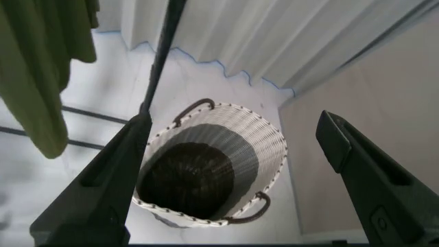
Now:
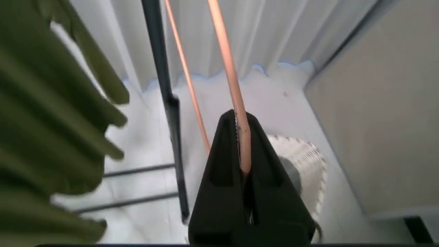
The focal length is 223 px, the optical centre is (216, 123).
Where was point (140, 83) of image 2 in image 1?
[132, 40]
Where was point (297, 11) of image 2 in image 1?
[297, 27]
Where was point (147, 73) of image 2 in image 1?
[141, 33]
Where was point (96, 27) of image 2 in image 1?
out of view
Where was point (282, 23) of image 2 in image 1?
[281, 35]
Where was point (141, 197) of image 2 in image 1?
[87, 143]
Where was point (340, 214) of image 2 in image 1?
[280, 227]
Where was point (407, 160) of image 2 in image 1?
hidden
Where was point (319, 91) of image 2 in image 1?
[292, 112]
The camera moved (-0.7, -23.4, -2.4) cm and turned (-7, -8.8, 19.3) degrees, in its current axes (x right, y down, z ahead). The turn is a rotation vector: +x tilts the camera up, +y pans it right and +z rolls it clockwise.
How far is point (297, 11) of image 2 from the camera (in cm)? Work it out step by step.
Match in image 1: (297, 27)
Lens distortion: small
Without the rotation = (297, 27) rotated by (7, 8.8, -19.3) degrees = (298, -45)
Parallax in y = -45 - 11 = -56 px
Pixels from centre = -45 - 123 = -168 px
Depth = (focal length * move down - pixels from centre * move ahead) / parallax = (223 * (-23.4) - (-168) * (-2.4)) / (-56) = (-5218.2 - 403.2) / (-56) = -5621.4 / (-56) = 100.4 cm
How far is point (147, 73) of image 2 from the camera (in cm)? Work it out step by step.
Match in image 1: (141, 33)
Lens distortion: small
Without the rotation = (141, 33) rotated by (7, 8.8, -19.3) degrees = (145, 30)
Parallax in y = 30 - 73 = -43 px
Pixels from centre = 30 - 123 = -93 px
Depth = (focal length * move down - pixels from centre * move ahead) / parallax = (223 * (-23.4) - (-93) * (-2.4)) / (-43) = (-5218.2 - 223.2) / (-43) = -5441.4 / (-43) = 126.5 cm
